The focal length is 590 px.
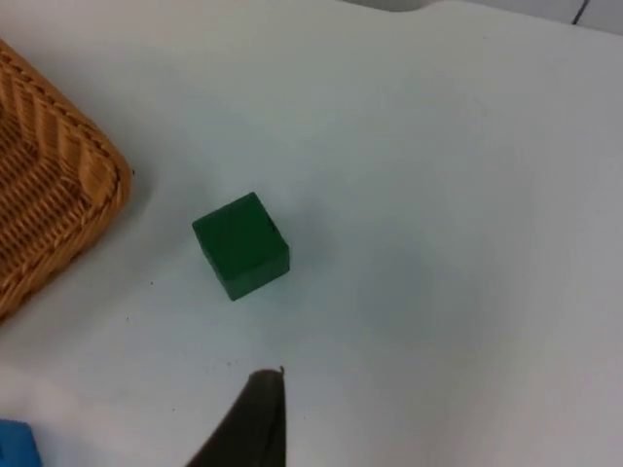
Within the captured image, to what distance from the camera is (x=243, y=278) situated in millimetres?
395

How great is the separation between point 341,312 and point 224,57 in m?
0.242

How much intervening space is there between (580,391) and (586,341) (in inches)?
1.44

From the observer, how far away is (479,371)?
41.3cm

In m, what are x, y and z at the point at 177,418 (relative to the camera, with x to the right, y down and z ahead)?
(-0.088, 0.113, 0.398)

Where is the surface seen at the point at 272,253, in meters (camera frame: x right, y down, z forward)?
(-0.025, 0.002, 0.389)

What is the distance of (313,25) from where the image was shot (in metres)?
0.518

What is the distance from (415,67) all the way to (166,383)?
324 mm

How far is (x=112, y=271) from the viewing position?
434mm

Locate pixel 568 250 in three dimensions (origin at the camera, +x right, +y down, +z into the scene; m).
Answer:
(0.192, 0.000, 0.447)

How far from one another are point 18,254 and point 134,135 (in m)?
0.126

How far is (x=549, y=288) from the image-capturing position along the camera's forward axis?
436 millimetres

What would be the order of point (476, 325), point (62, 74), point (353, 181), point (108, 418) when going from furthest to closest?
point (62, 74)
point (353, 181)
point (476, 325)
point (108, 418)

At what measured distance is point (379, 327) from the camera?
423 millimetres

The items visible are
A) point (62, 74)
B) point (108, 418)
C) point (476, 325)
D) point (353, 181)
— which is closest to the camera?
point (108, 418)

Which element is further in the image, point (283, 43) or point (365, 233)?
point (283, 43)

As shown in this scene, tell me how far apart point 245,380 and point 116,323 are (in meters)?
0.101

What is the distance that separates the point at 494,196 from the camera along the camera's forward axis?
462 millimetres

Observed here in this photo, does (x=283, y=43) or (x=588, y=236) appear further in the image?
(x=283, y=43)

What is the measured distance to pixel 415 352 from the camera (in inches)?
16.39

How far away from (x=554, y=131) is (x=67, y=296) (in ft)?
1.301

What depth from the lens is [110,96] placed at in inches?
19.23

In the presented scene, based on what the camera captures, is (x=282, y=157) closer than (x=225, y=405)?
No
